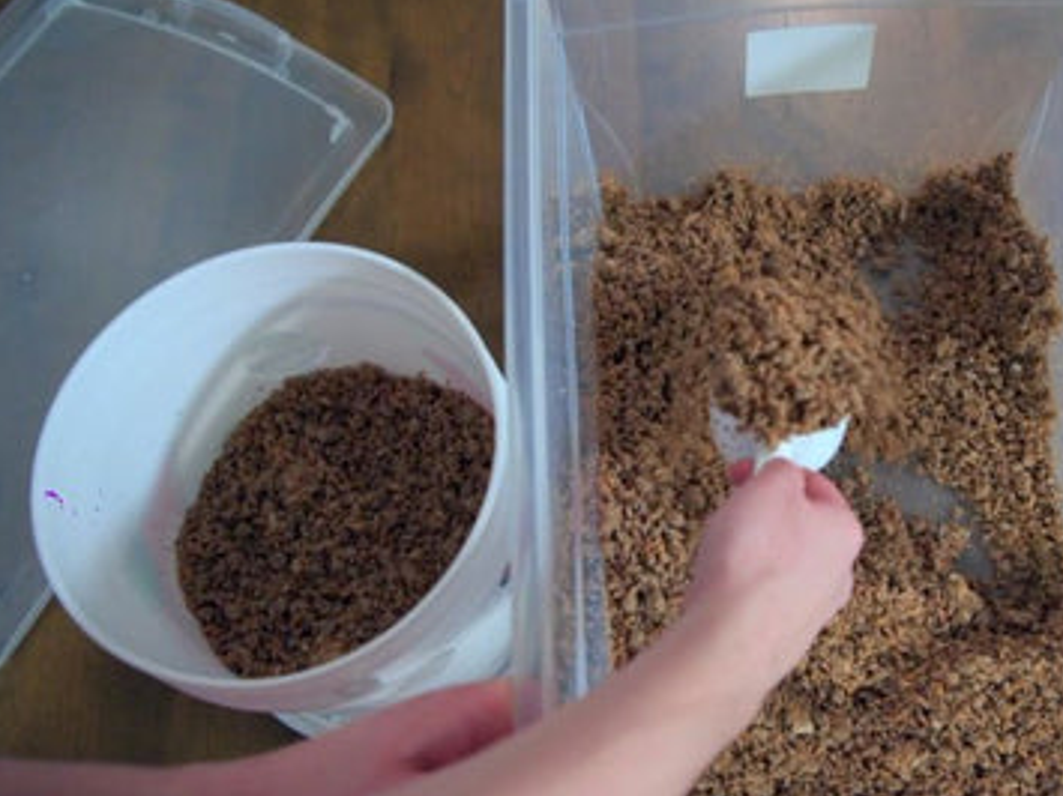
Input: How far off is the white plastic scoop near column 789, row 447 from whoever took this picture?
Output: ~0.673 m
